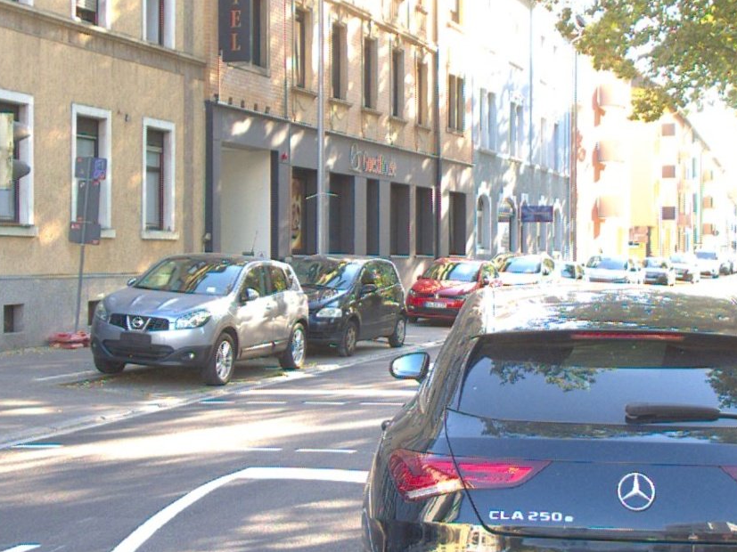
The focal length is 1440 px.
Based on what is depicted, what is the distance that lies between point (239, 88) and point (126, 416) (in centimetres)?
1542

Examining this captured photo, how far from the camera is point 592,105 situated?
239 feet

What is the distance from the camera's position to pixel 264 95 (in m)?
31.3

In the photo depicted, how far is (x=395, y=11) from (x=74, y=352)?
20.9 m

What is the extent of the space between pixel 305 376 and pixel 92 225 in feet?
16.9

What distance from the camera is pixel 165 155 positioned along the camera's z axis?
89.9ft

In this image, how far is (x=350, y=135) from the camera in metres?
37.2

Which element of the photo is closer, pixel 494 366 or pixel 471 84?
pixel 494 366

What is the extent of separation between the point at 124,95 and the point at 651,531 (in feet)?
73.3

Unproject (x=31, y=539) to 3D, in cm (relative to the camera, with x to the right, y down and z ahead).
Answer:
(-195, 145, 834)

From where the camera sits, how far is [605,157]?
244ft

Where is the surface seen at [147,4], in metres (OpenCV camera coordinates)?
(-4.06, -4.77, 26.48)

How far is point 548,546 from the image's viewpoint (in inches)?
170

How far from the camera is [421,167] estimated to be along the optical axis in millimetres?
42997

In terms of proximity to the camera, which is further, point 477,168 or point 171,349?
point 477,168

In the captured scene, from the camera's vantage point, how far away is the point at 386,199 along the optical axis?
39709mm

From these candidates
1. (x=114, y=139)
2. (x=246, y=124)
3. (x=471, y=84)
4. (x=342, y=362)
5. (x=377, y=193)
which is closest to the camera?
(x=342, y=362)

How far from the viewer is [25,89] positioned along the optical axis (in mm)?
22513

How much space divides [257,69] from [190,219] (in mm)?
4445

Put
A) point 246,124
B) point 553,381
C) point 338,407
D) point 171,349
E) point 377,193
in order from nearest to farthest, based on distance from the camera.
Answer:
point 553,381 < point 338,407 < point 171,349 < point 246,124 < point 377,193

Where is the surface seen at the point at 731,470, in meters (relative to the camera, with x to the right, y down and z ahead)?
(1.10, 0.56, 4.36)

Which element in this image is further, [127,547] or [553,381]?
[127,547]

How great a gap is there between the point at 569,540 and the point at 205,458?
778cm
